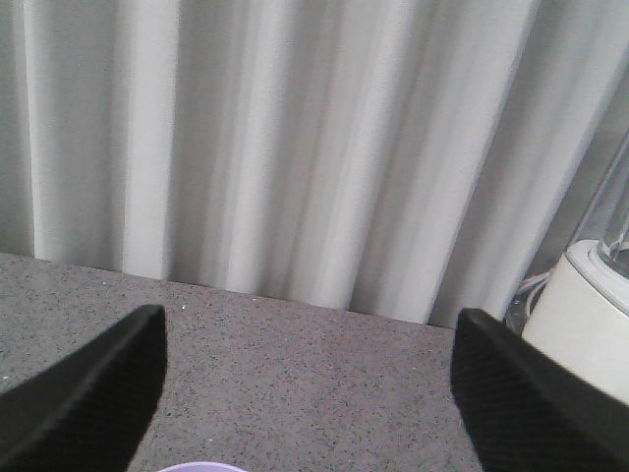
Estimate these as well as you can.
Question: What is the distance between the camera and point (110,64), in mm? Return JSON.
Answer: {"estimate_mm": 576}

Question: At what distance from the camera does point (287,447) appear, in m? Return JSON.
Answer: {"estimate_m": 0.465}

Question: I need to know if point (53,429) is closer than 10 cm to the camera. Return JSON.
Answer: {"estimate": true}

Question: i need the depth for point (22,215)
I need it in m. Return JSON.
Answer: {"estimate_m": 0.678}

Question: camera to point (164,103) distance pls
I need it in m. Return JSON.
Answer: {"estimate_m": 0.558}

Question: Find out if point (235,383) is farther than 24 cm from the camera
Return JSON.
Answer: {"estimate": true}

